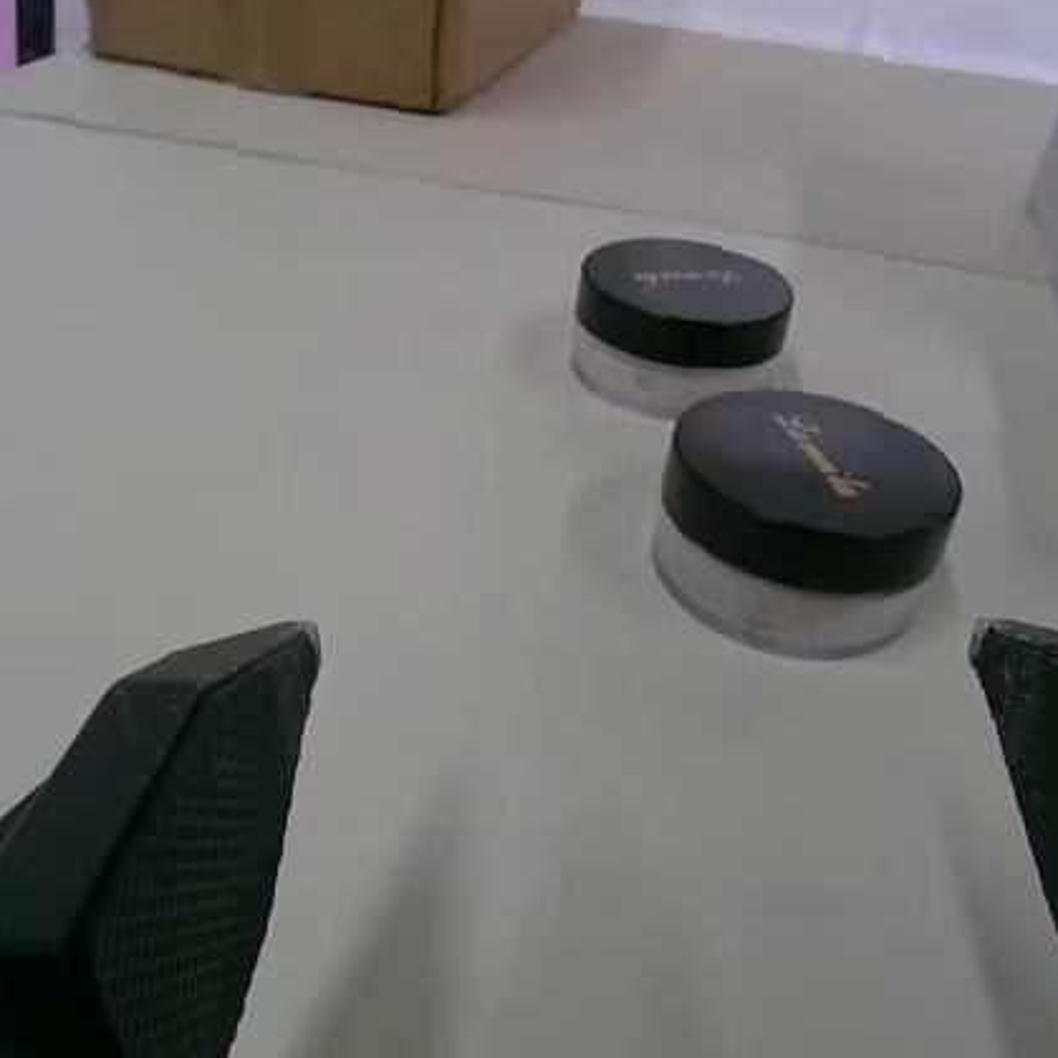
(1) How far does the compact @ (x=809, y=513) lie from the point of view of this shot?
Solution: 16 cm.
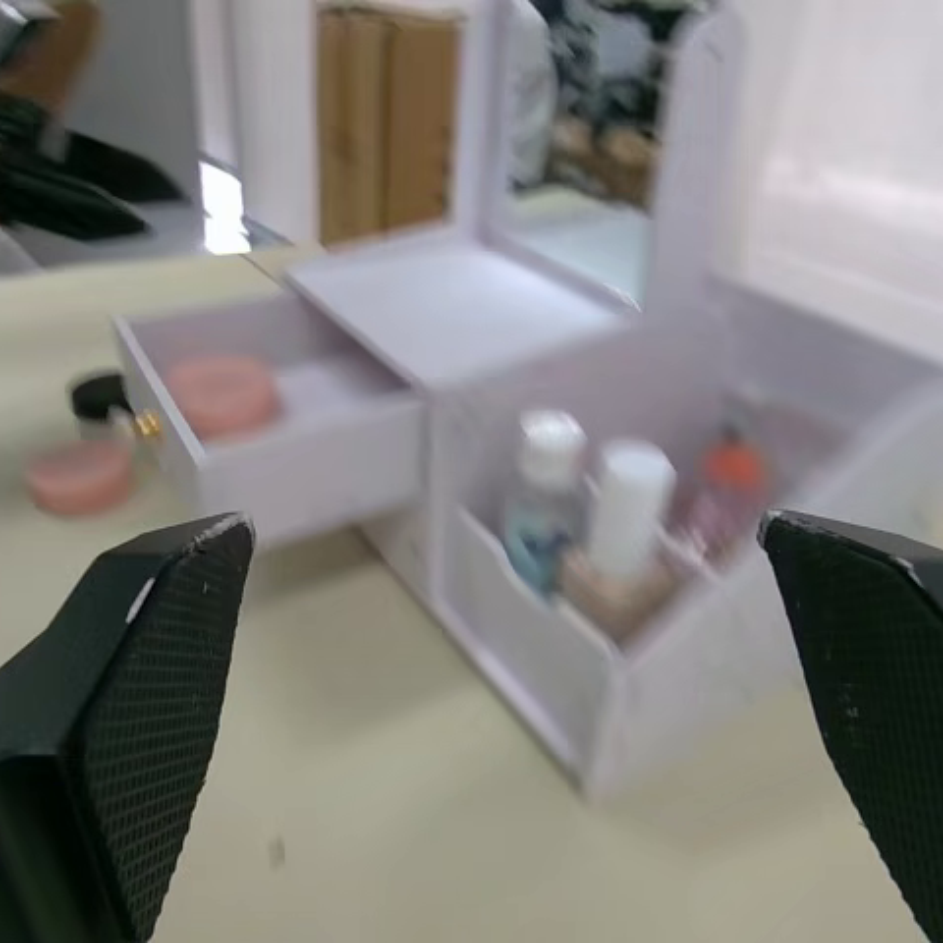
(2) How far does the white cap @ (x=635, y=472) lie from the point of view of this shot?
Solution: 25 cm.
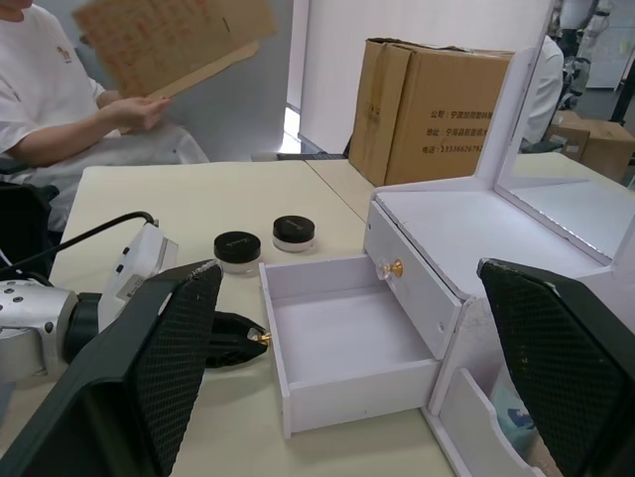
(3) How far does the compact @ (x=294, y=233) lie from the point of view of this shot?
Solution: 47 cm.
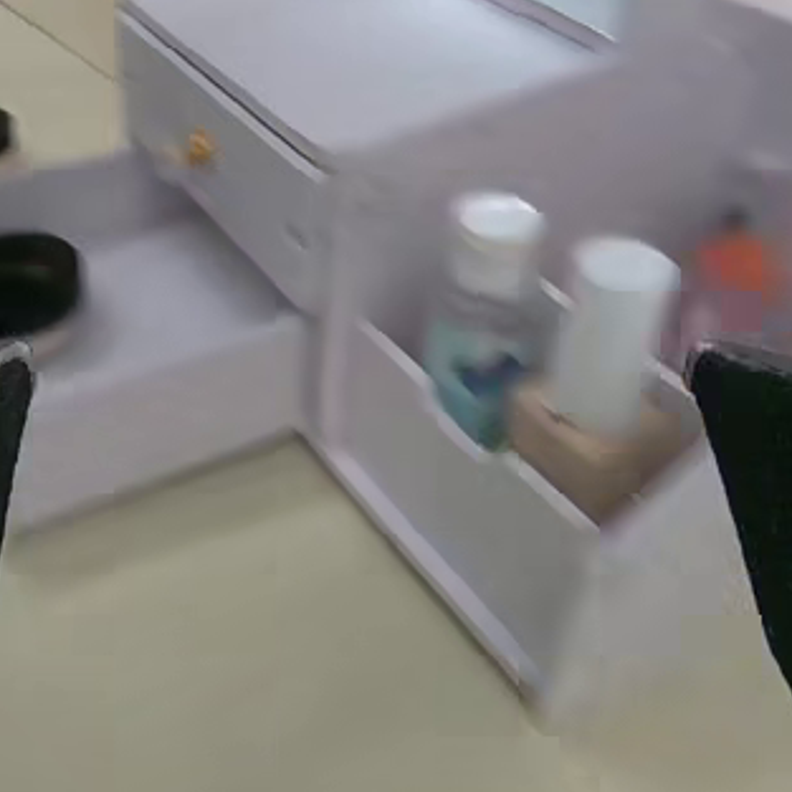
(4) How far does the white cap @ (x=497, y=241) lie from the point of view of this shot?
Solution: 26 cm.
